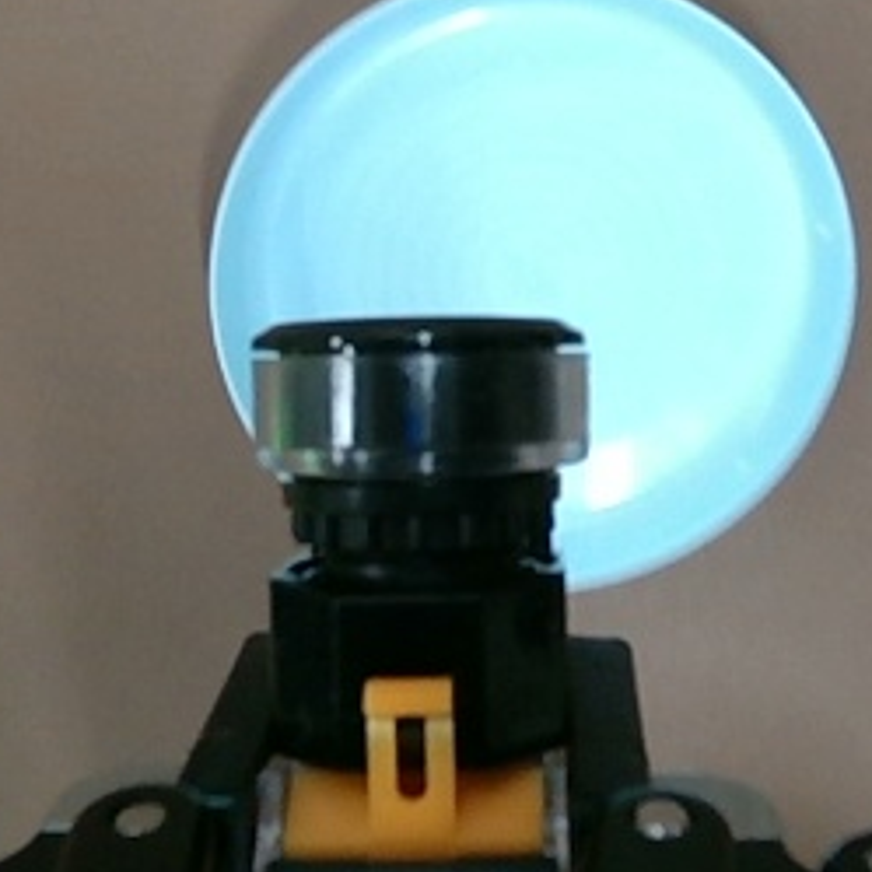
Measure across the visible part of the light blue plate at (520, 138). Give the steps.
True span ~ 18.4 cm
Opposite edges: (261, 113), (831, 389)
Apparent span = sqrt((831 - 261)**2 + (389 - 113)**2) = 633 px
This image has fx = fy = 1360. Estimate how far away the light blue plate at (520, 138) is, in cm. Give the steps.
Distance from the camera = focal length * true span / apparent span = 1360 * 18.4 / 633 = 39.5 cm
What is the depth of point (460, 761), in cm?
13.0
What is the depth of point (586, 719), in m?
0.139
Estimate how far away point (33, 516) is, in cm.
41.3
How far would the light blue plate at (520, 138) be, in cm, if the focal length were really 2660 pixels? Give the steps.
Distance from the camera = focal length * true span / apparent span = 2660 * 18.4 / 633 = 77.3 cm
